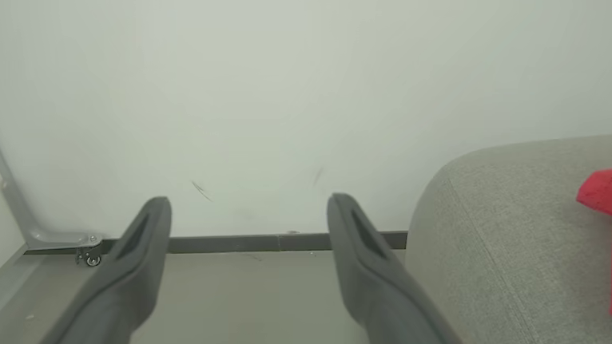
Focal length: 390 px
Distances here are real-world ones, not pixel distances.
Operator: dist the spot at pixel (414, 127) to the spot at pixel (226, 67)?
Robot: Roughly 37.0 cm in a straight line.
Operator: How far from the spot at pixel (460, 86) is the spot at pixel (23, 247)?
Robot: I get 105.6 cm.
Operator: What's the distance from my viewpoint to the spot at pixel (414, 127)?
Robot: Approximately 79.9 cm.
